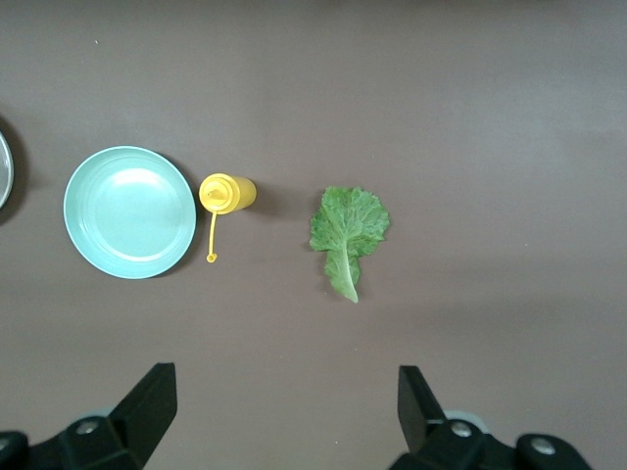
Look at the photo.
Which of these two is further from the camera: the lettuce leaf at (347, 230), the mustard bottle at (227, 195)?
The lettuce leaf
The mint plate at (129, 211) width, in cm?
19.7cm
What's the camera depth reading for the mint plate at (129, 211), in cm?
57.8cm
